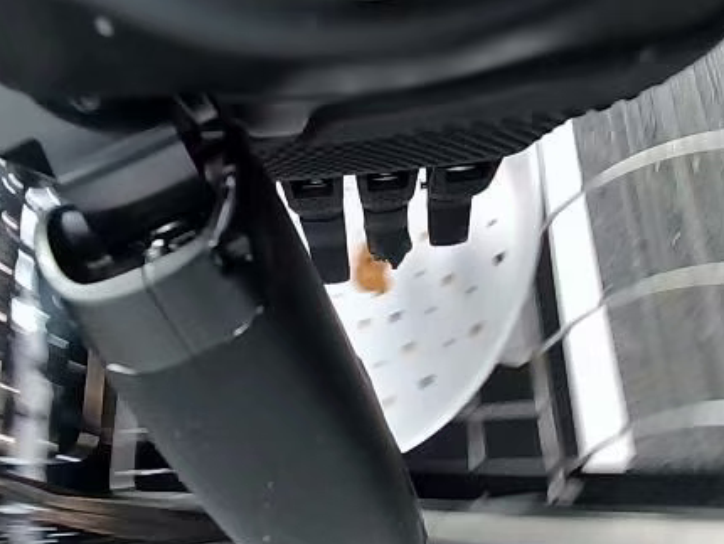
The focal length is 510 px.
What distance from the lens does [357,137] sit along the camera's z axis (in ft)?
0.22

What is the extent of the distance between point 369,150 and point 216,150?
0.02 meters

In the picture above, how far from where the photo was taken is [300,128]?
2.52 inches

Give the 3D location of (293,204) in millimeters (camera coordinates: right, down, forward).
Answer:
(-17, -16, 121)

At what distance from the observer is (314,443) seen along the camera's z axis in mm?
70

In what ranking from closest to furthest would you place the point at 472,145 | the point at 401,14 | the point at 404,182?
the point at 401,14 < the point at 472,145 < the point at 404,182

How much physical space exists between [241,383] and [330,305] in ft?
0.06

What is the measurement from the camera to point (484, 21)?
4.9 cm

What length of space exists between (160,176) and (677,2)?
53 mm

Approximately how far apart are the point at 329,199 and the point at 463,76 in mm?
73

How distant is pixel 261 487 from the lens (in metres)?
0.07

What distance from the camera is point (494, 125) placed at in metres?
0.07

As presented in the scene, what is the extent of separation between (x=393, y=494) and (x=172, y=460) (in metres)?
0.04

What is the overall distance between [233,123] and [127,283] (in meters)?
0.02

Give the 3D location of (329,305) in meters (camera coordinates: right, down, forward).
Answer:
(-0.005, 0.005, 0.072)

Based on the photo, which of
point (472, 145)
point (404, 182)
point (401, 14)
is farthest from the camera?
point (404, 182)

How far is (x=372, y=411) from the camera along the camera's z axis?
77 mm

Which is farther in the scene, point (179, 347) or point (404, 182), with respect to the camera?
point (404, 182)

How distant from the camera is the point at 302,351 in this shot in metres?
0.07

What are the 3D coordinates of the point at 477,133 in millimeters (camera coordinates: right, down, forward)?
(15, -18, 72)

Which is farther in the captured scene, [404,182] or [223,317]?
[404,182]

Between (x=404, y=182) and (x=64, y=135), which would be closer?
(x=64, y=135)

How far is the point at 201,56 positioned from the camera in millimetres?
49
